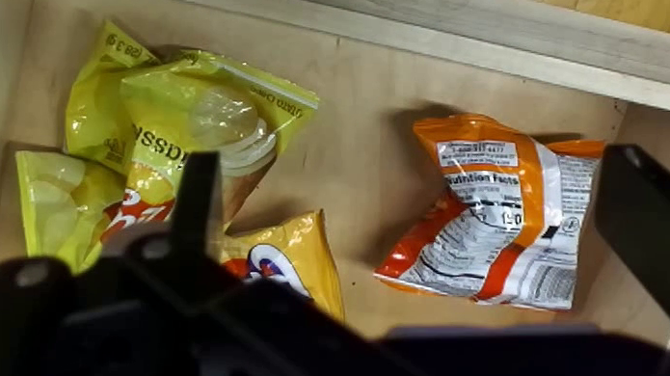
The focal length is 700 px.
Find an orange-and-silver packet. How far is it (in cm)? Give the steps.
Position in the image: (502, 220)
Opposite edges: (471, 298), (505, 127)
Size in the image = √((505 − 471)² + (298 − 127)²) = 174 px
Physical size ≈ 9.5 cm
Distance = focal length × physical size / size in the image = 700 × 9.5 / 174 = 38.2 cm
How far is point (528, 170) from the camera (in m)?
0.362
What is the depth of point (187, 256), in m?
0.109
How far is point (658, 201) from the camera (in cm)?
13.3
